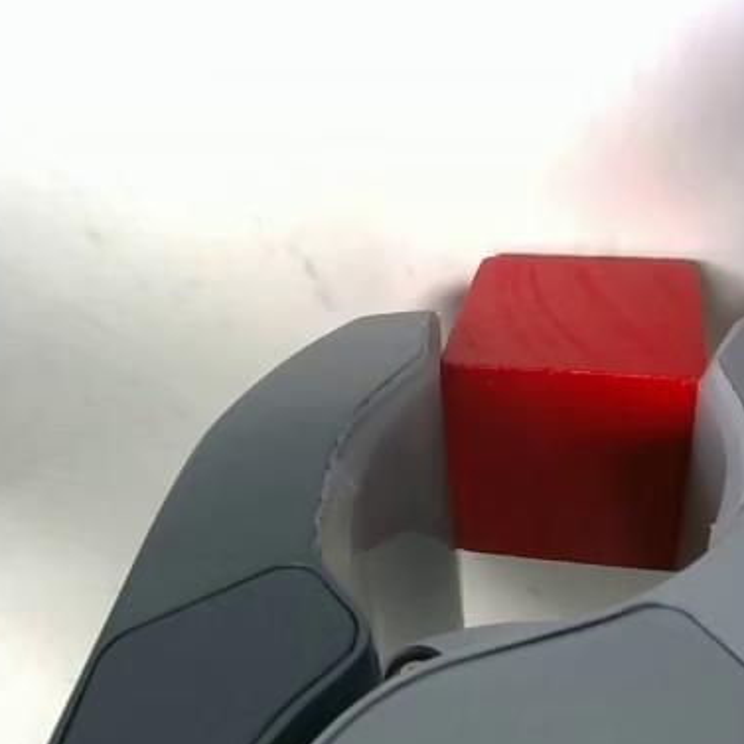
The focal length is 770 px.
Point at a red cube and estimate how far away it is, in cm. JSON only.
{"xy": [571, 413], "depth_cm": 11.3}
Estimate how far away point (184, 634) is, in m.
0.070
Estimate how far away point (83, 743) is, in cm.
6.2
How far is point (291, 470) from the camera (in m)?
0.087
